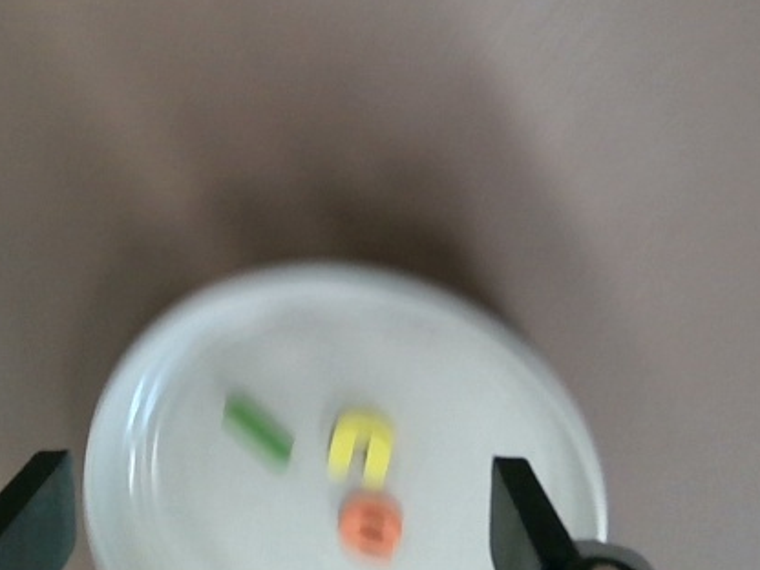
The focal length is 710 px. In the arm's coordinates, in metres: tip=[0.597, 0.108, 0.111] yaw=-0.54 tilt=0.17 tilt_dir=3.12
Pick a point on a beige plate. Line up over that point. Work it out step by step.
Beige plate: at (514, 393)
Where the gripper would land: (343, 319)
Gap right in the image ≈ 0.064 m
Gap up in the image ≈ -0.028 m
Image right, in the arm's axes = (cos(yaw), sin(yaw)) = (cos(-0.54), sin(-0.54)) = (0.858, -0.514)
Image up, in the arm's axes = (-sin(yaw), cos(yaw)) = (0.514, 0.858)
Move = gap right × image right + gap up × image up = 0.064 × (0.858, -0.514) + (-0.028) × (0.514, 0.858) = (0.041, -0.057) m
Target = tip + move = (0.597, 0.108) + (0.041, -0.057) = (0.638, 0.051) m
Length of the move = √(0.041² + (-0.057)²) = 0.070 m
Lined up before moving (within 0.02 m)? 0.070 ≥ 0.02, so no
